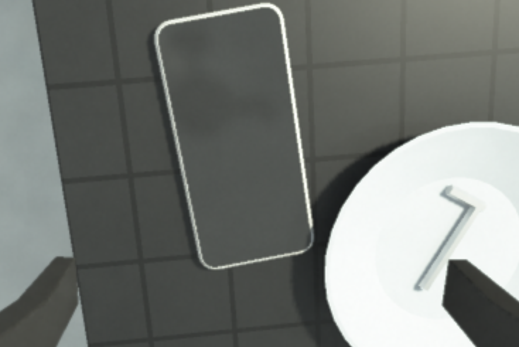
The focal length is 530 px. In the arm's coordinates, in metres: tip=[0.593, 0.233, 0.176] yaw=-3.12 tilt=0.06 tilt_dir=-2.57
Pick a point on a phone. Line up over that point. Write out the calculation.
Phone: at (236, 133)
Where the gripper would land: (223, 154)
Offset right in the picture ~ 0.008 m
Offset up in the picture ~ 0.013 m
Picture right, in the arm's axes = (cos(yaw), sin(yaw)) = (cos(-3.12), sin(-3.12)) = (-1.000, -0.022)
Picture up, in the arm's axes = (-sin(yaw), cos(yaw)) = (0.022, -1.000)
Move = offset right * picture right + offset up * picture up = 0.008 * (-1.000, -0.022) + 0.013 * (0.022, -1.000) = (-0.008, -0.013) m
New position = tip + move = (0.593, 0.233) + (-0.008, -0.013) = (0.585, 0.220) m
Distance to move = sqrt((-0.008)**2 + (-0.013)**2) = 0.015 m
Lined up already (within 0.02 m)? 0.015 < 0.02, so yes
